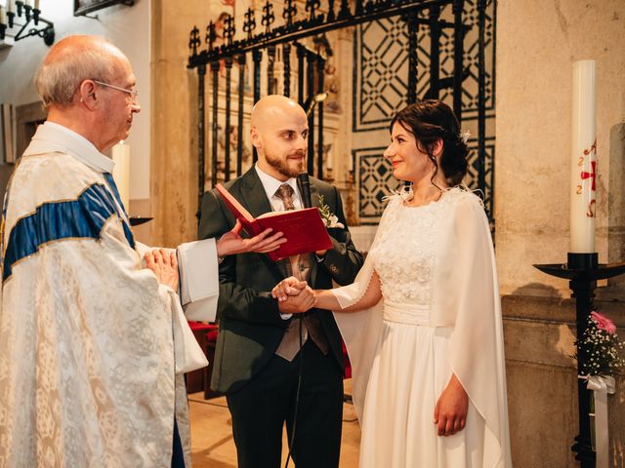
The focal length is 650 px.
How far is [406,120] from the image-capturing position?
2.27 metres

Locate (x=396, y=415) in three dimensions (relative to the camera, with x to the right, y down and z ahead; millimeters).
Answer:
(287, 619, 2209)

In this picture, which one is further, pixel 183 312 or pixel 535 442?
pixel 535 442

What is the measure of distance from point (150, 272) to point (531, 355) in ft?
5.28

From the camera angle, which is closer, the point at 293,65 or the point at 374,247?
the point at 374,247

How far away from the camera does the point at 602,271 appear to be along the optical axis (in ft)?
7.07

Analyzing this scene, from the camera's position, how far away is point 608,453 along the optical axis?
2277mm

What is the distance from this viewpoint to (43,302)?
1.71 m

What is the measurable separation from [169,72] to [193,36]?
0.35 metres

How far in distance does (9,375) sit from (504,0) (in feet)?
7.65

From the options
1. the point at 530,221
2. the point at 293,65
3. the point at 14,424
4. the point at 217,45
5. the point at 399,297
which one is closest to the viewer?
the point at 14,424

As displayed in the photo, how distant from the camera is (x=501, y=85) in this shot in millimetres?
2723

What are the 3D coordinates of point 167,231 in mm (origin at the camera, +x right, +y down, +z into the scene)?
(-1115, -19, 4996)

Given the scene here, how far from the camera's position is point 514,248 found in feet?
8.86

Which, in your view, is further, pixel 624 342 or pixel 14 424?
pixel 624 342

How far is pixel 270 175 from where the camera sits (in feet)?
8.32

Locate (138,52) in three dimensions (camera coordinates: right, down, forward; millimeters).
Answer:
(-1365, -1426, 5090)

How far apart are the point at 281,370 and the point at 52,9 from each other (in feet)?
16.7

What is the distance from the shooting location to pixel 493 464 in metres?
2.04

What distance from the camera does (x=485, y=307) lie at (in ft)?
6.81

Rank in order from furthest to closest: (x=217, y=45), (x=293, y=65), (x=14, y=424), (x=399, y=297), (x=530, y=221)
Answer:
(x=293, y=65) → (x=217, y=45) → (x=530, y=221) → (x=399, y=297) → (x=14, y=424)

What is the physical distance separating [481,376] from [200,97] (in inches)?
141

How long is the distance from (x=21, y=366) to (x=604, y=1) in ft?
7.82
